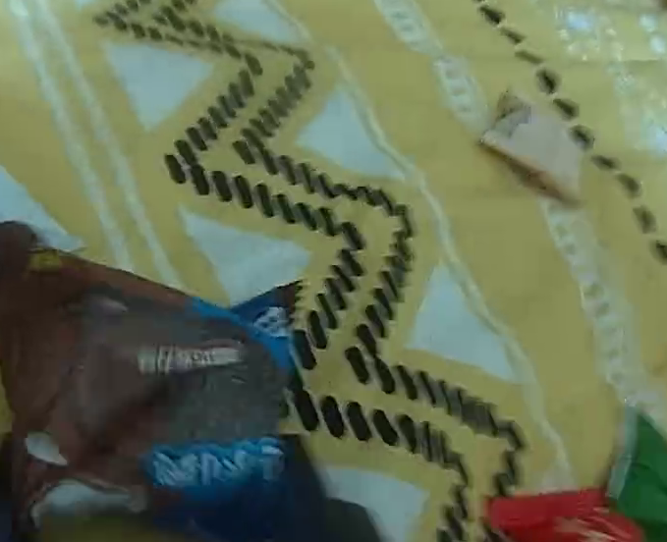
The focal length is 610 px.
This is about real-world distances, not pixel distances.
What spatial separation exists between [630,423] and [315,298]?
0.14 metres

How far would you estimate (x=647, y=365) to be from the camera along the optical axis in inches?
9.32

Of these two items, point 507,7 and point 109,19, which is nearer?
point 109,19

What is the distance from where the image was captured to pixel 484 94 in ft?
0.90

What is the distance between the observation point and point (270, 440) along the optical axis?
0.11m

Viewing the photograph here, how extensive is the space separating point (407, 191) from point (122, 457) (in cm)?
14.0

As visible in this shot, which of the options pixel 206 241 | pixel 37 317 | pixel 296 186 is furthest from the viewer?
pixel 296 186

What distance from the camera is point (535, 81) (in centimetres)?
31.6

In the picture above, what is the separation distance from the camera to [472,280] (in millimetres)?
199

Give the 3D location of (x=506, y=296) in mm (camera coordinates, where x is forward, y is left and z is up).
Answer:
(205, -61, -8)

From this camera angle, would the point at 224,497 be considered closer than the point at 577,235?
Yes

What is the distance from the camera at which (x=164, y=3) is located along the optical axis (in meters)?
0.21

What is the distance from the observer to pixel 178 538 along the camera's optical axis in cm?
11.4

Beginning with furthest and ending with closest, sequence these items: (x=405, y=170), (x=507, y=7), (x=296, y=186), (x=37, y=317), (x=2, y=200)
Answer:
(x=507, y=7) > (x=405, y=170) > (x=296, y=186) > (x=2, y=200) > (x=37, y=317)

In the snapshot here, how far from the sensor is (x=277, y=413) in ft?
0.35

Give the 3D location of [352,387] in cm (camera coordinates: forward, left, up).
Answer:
(15.4, -0.5, -2.9)

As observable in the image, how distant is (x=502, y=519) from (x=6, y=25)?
21.6 cm

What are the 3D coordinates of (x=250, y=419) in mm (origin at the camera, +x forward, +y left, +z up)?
(105, 14, -26)

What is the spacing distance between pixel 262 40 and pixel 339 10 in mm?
57

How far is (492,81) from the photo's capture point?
0.28m

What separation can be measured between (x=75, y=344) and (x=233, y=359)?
28 millimetres

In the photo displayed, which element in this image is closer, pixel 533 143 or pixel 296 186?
pixel 296 186

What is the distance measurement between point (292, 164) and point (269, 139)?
0.01 meters
